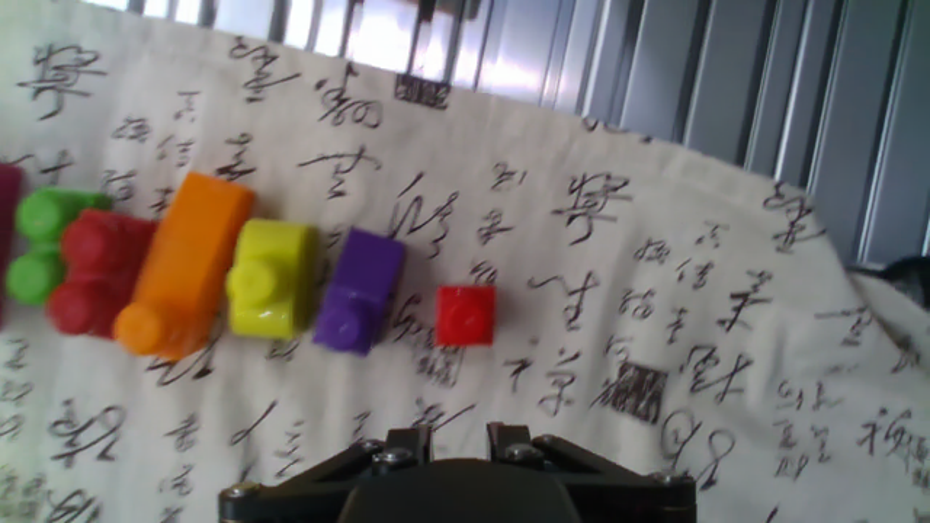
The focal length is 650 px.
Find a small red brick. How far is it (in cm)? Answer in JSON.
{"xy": [467, 314], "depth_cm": 32.8}
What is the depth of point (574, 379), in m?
0.380
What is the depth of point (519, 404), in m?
0.379
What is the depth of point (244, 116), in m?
0.368
